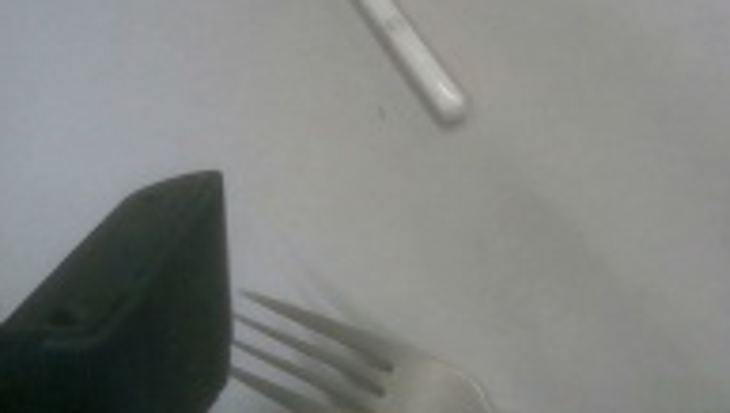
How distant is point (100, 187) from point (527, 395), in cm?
I get 12.5 cm.
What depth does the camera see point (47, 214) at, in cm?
About 22.6 cm.
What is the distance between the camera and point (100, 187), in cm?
Roughly 22.7 cm from the viewpoint.
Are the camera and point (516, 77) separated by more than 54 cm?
no
